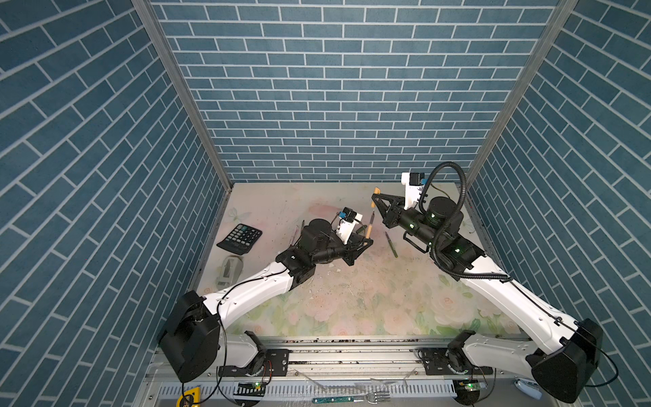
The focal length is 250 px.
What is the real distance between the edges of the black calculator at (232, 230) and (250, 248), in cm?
12.1
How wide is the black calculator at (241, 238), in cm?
13.1
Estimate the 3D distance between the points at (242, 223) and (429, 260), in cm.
80.1
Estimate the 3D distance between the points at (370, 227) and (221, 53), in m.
0.74
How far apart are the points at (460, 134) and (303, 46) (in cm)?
71.6
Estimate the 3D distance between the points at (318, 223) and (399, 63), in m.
0.62
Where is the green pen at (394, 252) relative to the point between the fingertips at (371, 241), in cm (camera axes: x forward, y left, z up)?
25.6, -12.6, -7.6
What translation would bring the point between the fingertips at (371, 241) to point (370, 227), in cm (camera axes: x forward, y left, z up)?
-2.3, 0.6, 4.4
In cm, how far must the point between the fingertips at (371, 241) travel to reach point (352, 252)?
10.3
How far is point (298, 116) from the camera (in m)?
0.99
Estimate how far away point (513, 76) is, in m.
0.88
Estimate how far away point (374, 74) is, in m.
0.86
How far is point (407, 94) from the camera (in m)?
0.93
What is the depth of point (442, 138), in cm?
106.8
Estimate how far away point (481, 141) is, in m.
1.08
